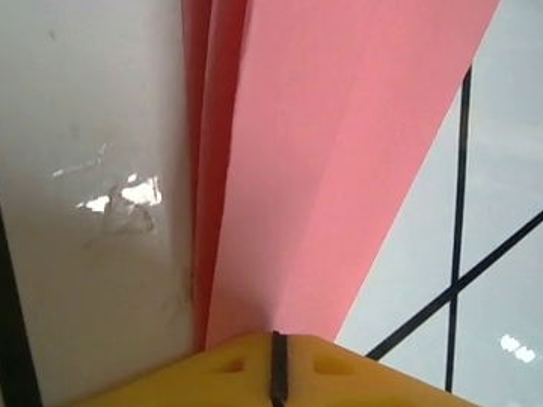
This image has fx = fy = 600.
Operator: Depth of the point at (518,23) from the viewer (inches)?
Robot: 5 inches
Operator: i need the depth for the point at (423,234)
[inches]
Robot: 5 inches
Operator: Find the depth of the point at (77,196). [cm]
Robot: 7 centimetres
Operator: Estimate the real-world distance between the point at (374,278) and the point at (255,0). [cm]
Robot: 6 centimetres
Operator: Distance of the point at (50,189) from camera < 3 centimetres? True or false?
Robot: false
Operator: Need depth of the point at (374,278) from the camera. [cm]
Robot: 12 centimetres
